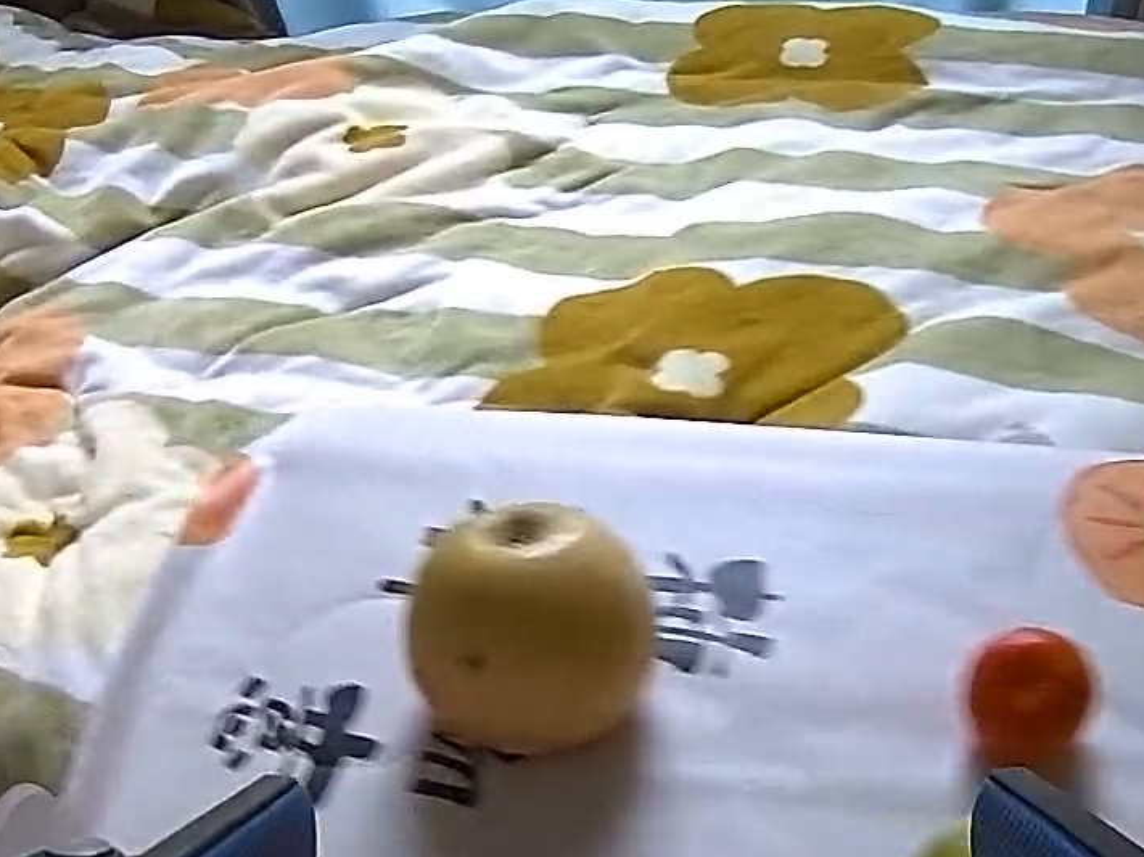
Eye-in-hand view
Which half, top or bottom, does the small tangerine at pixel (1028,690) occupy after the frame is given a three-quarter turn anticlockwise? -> bottom
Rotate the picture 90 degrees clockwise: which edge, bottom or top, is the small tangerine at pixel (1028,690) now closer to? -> bottom
